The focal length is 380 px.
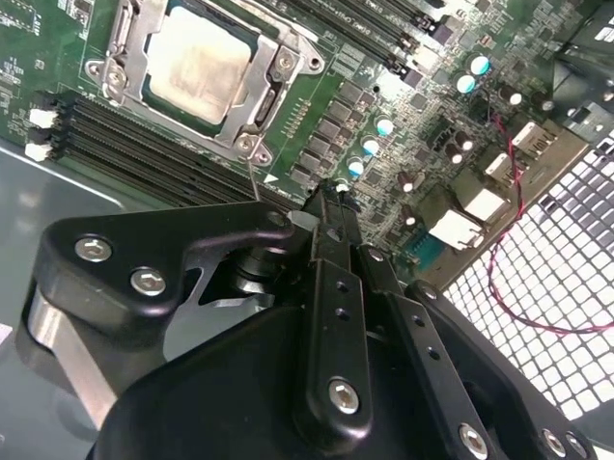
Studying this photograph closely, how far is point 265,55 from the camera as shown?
17.4 cm

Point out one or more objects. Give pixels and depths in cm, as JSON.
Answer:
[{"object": "cpu cover", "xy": [133, 39], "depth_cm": 17.3}, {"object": "thin rod", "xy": [254, 182], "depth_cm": 21.4}]

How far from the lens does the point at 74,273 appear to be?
6.3 centimetres

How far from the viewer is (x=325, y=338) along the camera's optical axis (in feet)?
0.238

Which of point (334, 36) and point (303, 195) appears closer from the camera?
point (334, 36)

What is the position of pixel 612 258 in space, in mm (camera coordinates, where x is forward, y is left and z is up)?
(133, -107, -10)

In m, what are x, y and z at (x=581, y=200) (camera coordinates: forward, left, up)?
(0.155, -0.112, 0.012)

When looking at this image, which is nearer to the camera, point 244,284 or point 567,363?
point 244,284

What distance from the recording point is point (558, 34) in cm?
17.0

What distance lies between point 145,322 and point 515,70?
0.632 ft

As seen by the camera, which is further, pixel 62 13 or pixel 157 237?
pixel 62 13

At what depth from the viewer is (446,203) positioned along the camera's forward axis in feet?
0.643

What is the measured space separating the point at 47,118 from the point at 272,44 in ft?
0.382

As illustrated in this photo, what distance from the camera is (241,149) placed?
0.661 ft

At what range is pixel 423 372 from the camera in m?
0.075

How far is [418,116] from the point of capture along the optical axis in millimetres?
193

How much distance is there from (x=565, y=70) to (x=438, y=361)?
0.168 m

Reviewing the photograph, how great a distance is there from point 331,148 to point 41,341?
16.0 centimetres
